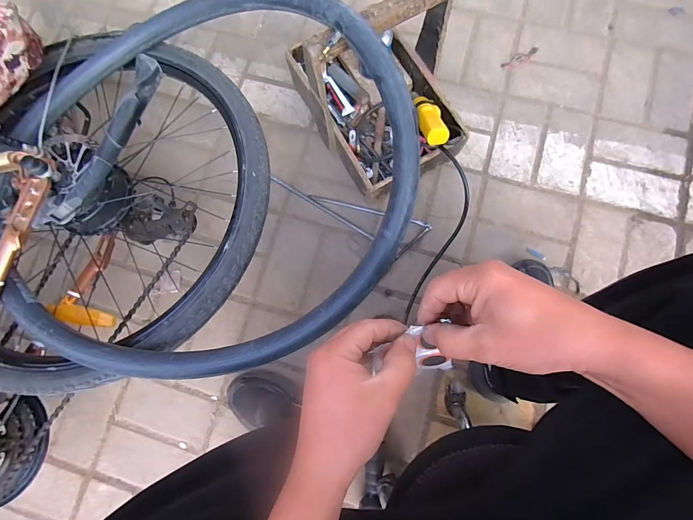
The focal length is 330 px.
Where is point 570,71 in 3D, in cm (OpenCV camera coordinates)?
(48.8, -41.2, 72.5)

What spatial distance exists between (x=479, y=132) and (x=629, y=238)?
0.364m

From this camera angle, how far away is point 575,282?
663 millimetres

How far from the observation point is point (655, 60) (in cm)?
71.4

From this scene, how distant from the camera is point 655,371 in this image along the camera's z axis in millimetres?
196

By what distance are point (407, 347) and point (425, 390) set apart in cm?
43.0

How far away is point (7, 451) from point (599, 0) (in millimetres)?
1423

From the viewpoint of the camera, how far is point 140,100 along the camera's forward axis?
0.514 metres

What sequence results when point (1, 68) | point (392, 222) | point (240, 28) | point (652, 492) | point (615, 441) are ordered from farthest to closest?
1. point (240, 28)
2. point (1, 68)
3. point (392, 222)
4. point (615, 441)
5. point (652, 492)

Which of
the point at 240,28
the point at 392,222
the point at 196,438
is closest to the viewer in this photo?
the point at 392,222

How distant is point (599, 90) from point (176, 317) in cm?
94.0

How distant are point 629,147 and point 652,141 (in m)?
0.047

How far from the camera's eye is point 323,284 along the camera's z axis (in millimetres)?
690

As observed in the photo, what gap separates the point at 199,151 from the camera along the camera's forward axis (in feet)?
2.490

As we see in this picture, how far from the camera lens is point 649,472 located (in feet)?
0.864

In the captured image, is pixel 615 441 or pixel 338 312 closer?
pixel 615 441

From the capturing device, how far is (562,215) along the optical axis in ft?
2.253

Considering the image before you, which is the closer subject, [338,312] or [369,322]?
[369,322]

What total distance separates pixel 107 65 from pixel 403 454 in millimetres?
879

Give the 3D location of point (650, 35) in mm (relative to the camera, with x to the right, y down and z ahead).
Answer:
(660, -489, 721)

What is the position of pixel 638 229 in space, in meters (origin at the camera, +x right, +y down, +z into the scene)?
(0.579, -0.062, 0.668)

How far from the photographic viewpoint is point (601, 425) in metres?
0.309

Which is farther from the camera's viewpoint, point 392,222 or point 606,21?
point 606,21
